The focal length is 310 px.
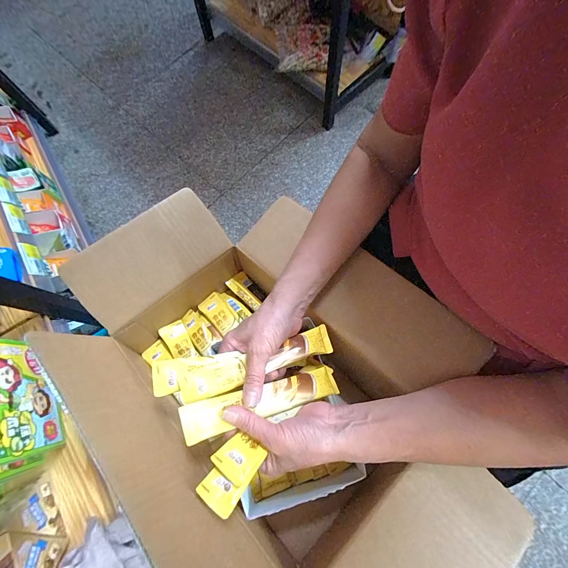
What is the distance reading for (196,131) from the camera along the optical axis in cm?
115.7

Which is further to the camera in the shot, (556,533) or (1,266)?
(556,533)

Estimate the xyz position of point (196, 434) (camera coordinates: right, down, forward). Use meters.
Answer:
(-0.083, 0.143, 0.291)

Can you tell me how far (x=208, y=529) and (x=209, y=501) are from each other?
0.77 inches

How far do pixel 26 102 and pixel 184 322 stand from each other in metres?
1.194

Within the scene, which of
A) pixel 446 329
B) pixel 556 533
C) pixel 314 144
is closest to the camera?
pixel 446 329

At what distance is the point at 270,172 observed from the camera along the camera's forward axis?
3.564 feet

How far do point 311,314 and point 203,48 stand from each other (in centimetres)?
141.6

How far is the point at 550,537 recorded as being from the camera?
722 mm

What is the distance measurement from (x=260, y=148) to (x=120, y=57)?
2.449 ft

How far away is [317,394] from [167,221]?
0.294 meters

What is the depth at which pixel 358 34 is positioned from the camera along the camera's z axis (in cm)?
106.3

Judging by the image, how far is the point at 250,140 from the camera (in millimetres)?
1134

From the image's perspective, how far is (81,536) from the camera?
464 millimetres

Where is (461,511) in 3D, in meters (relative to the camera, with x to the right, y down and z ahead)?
(0.164, 0.211, 0.283)

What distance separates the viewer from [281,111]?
1160mm

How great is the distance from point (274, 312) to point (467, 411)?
0.682ft

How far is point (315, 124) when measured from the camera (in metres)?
1.156

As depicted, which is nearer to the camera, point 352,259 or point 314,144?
point 352,259

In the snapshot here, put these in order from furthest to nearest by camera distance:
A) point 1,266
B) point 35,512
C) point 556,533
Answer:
point 556,533 → point 1,266 → point 35,512

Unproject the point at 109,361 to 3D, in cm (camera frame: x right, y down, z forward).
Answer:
(-20.2, 9.0, 35.5)

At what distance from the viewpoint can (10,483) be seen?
480mm
